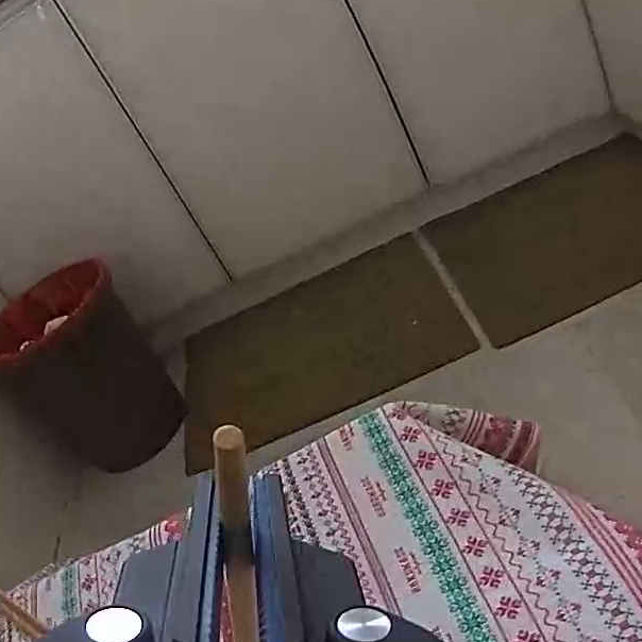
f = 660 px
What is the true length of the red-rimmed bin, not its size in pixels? Roughly 36.9 centimeters
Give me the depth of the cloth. Roughly 44.9 centimeters
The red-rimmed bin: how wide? Roughly 22.9 centimeters
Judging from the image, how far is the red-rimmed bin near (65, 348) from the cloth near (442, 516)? Roughly 66.9 centimeters
